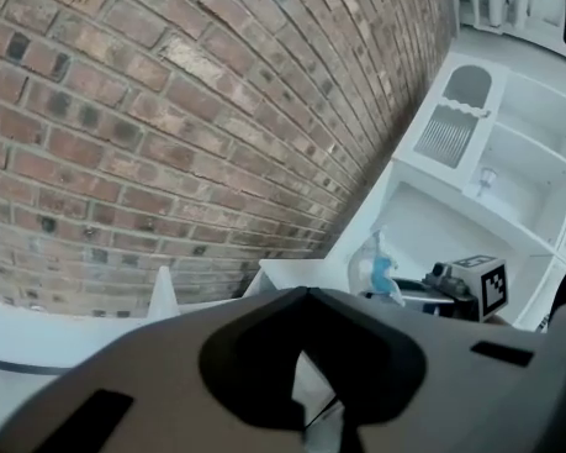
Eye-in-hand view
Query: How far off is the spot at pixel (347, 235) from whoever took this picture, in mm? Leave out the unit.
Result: 759
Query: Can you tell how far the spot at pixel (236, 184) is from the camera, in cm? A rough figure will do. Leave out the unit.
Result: 48
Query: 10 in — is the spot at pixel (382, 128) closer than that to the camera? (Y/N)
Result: N
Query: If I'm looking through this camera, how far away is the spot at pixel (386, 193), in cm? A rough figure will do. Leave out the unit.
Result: 78
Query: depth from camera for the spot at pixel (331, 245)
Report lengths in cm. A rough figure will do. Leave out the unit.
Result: 103
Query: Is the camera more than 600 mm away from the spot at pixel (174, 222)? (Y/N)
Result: N
